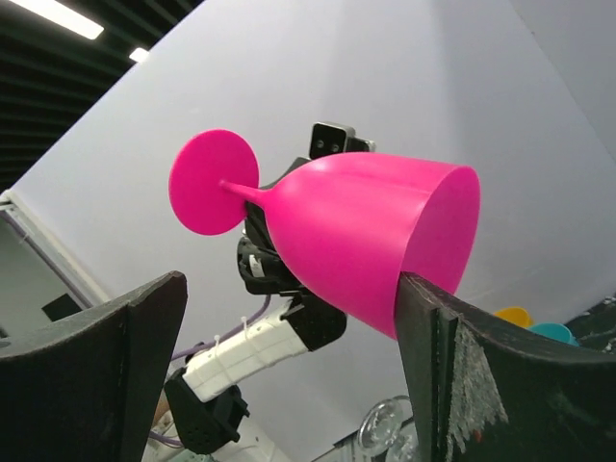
camera-to-surface at [12, 265] distance (inches) ... 115
estimated depth of the surface at [218, 386] (inches) ... 20
the surface at [164, 325] observed depth (inches) ... 5
direct distance the surface at [306, 308]–the surface at [218, 386] (inches) ... 7
more remote of the surface at [301, 161] and the surface at [496, 339] ... surface at [301, 161]
nearest to cam (the surface at [316, 262]|the surface at [306, 308]) ... surface at [316, 262]
Distance (the surface at [12, 265], the surface at [316, 262]) (inches) ... 142
